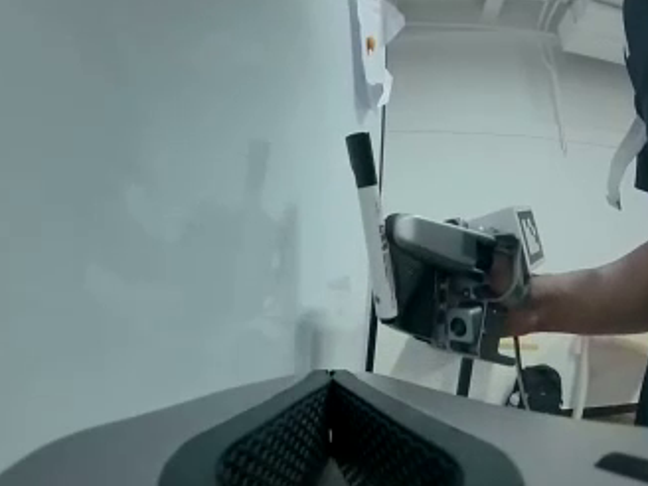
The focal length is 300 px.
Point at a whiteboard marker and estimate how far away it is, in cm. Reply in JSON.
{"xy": [358, 143], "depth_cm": 20.6}
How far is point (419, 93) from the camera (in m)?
2.17
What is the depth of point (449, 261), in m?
0.22
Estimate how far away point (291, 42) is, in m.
0.19
